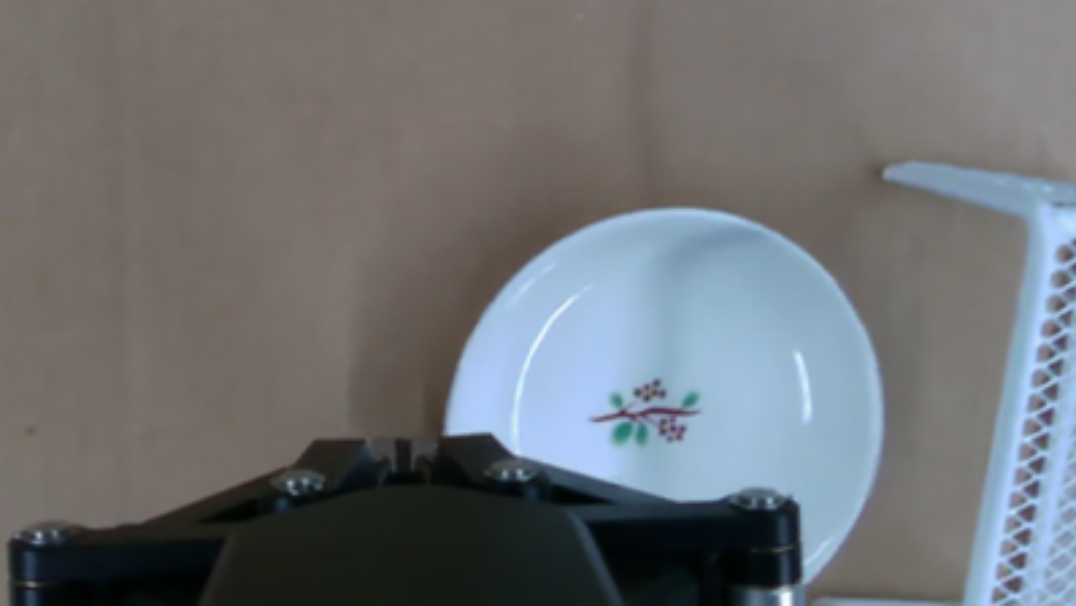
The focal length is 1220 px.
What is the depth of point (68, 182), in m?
0.280
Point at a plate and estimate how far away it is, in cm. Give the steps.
Location: (666, 363)
Edge pixels: (506, 289), (880, 440)
Span in pixels = sqrt((880 - 506)**2 + (440 - 289)**2) = 403 px
Actual span ~ 9.7 cm
Distance from the camera = focal length * actual span / span in pixels = 1220 * 9.7 / 403 = 29.4 cm
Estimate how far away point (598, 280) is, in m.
0.288
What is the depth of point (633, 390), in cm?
29.3
